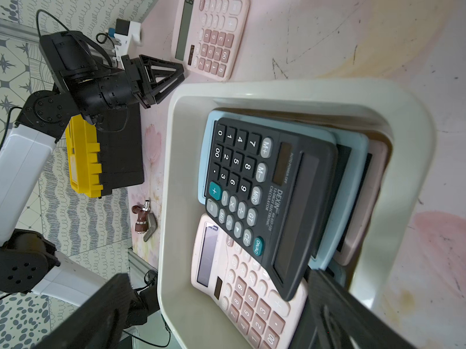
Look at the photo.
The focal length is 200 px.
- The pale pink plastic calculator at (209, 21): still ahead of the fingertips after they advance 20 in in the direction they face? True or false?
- False
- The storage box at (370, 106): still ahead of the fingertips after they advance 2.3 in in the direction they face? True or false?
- False
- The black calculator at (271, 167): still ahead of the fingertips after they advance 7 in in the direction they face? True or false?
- False
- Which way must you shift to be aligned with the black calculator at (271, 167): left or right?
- Horizontally, the black calculator at (271, 167) is offset from the gripper to the right.
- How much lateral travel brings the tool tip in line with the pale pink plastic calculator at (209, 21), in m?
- To be in line with the pale pink plastic calculator at (209, 21), the fingertips should slide 0.018 m to the left.
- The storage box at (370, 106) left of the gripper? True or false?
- False
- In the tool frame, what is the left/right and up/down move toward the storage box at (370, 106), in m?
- To line the gripper up with the storage box at (370, 106) in its own frame, it should move 0.072 m to the right and 0.072 m up.
